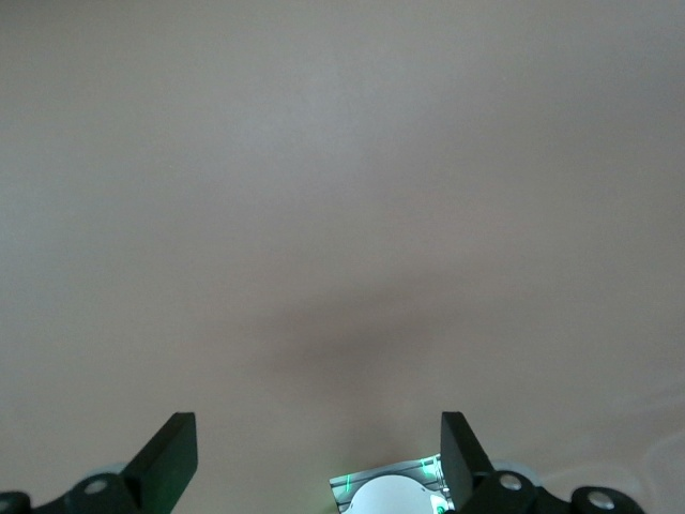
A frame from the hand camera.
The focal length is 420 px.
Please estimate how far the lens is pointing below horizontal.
79°.
